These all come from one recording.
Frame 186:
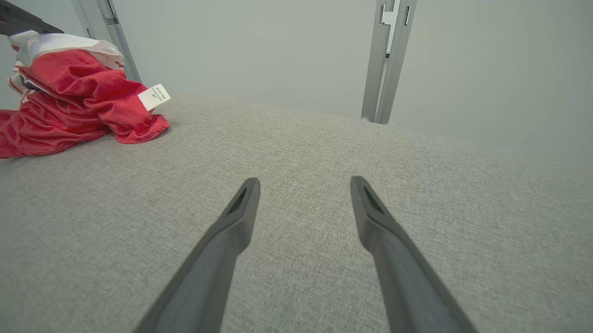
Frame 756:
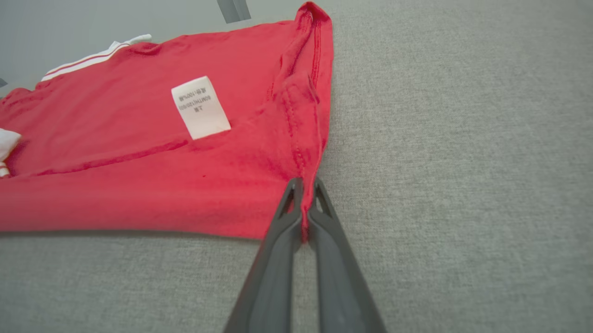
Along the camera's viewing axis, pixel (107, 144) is 7.0 in out.
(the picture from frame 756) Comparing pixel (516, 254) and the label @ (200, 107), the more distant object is the label @ (200, 107).
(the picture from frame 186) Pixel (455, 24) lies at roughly 17.5 in from the camera.
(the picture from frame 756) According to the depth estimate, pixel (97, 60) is 11.5 in from the camera.
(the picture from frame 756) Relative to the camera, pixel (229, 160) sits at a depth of 5.4 in.
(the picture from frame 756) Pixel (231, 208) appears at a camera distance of 4.8 in.
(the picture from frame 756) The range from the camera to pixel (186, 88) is 5.0 in.
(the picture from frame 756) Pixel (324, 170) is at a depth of 5.5 in.
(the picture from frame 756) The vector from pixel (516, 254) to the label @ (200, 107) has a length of 6.9 in.
